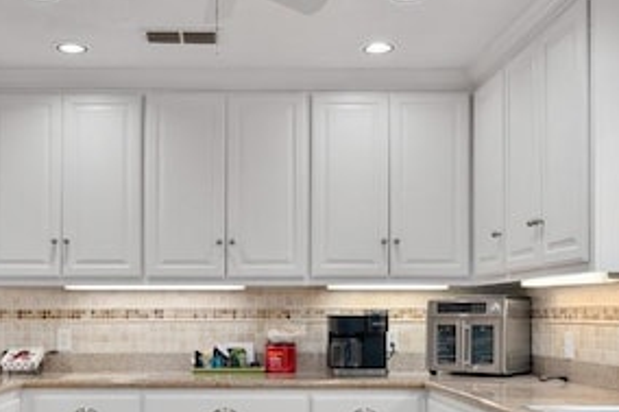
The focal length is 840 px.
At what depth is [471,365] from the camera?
4.01 m

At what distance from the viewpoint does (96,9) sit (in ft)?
11.3

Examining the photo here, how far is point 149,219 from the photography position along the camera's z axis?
418 cm

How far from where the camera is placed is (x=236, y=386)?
3.78 meters

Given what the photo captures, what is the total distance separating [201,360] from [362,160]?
1321mm

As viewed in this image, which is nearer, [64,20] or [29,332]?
[64,20]

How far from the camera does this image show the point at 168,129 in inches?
167

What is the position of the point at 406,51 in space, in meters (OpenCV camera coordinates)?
(0.44, -0.71, 4.10)

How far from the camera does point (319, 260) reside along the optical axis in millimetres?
4246

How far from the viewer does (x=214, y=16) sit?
9.68 feet

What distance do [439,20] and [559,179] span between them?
0.86 meters

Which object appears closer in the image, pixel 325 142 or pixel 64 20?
pixel 64 20

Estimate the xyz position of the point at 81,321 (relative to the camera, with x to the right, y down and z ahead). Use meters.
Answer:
(-1.22, 0.61, 4.38)

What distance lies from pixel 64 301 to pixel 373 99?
1.93 metres

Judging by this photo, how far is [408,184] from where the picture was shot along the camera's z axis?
14.3 ft

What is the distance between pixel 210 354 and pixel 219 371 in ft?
0.55

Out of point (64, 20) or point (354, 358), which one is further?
point (354, 358)

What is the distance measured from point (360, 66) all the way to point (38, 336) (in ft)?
7.13

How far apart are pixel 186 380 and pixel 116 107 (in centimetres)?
142

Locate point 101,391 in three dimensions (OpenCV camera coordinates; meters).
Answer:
(-0.96, 0.85, 3.75)

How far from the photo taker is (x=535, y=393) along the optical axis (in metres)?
3.22
